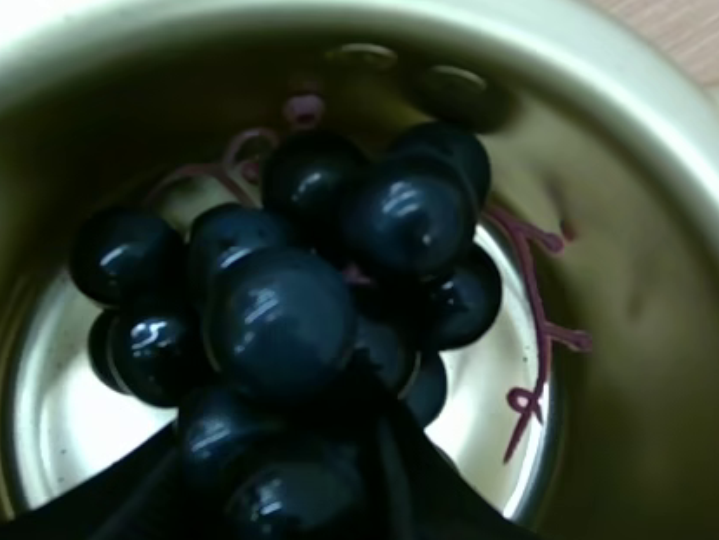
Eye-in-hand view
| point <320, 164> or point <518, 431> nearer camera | Point <320, 164>. |
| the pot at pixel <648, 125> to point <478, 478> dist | 4.2 in. |
